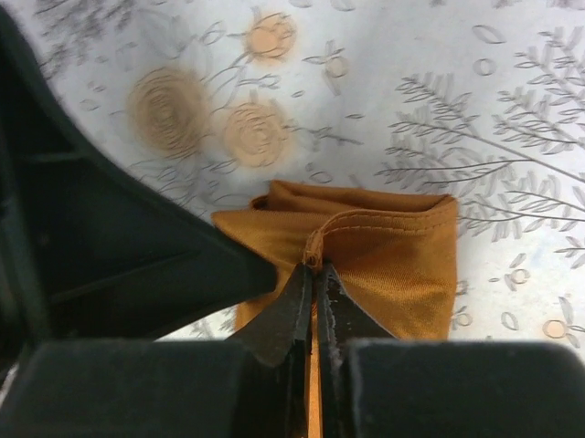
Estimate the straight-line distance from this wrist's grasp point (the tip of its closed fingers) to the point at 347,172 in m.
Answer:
0.044

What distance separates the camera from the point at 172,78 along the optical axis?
17.4 centimetres

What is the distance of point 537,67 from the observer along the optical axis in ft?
0.451

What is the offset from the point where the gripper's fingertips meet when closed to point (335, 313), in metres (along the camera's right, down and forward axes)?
(0.001, 0.003, -0.055)

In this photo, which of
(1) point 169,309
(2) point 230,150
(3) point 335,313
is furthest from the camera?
(2) point 230,150

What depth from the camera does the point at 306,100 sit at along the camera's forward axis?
0.161 metres

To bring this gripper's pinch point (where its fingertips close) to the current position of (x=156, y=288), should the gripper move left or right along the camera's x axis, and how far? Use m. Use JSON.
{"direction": "left", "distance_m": 0.054}

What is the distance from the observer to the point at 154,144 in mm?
182

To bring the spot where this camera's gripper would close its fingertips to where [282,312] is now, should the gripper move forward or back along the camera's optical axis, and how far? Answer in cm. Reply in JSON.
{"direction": "back", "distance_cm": 5.4}

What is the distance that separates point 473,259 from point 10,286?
154mm

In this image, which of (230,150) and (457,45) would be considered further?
(230,150)

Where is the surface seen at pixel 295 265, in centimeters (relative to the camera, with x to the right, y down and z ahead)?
(0.1, 1.8, 15.2)

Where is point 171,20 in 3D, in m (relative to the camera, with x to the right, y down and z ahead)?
(-0.051, -0.083, 0.169)

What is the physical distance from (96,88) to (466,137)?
0.162m

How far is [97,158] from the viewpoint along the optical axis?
114 mm

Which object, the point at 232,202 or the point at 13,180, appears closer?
the point at 13,180

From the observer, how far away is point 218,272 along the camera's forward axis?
14.5 cm

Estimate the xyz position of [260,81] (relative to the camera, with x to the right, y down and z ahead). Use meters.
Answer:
(-0.013, -0.057, 0.164)

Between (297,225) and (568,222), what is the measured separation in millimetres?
103

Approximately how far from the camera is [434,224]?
5.64 inches

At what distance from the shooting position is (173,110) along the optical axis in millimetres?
176

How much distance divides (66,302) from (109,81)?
108mm

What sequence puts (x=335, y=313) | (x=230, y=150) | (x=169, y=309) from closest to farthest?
(x=335, y=313) → (x=169, y=309) → (x=230, y=150)

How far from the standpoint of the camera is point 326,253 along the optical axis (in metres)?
0.146

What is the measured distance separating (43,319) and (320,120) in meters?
0.115

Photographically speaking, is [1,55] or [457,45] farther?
[457,45]
